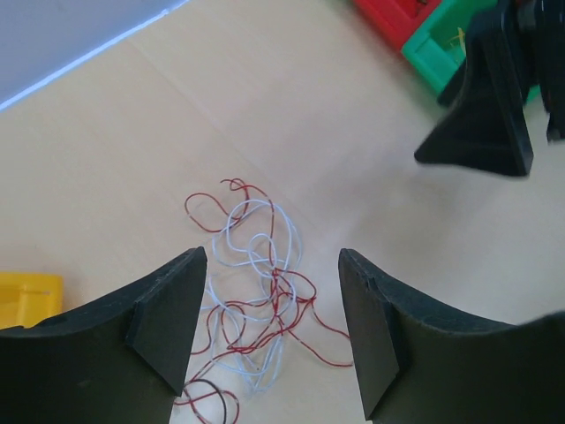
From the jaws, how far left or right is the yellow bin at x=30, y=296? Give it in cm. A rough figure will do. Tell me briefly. Something like 19cm left.
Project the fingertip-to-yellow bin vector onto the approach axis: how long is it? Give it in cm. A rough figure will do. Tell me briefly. Estimated 4cm.
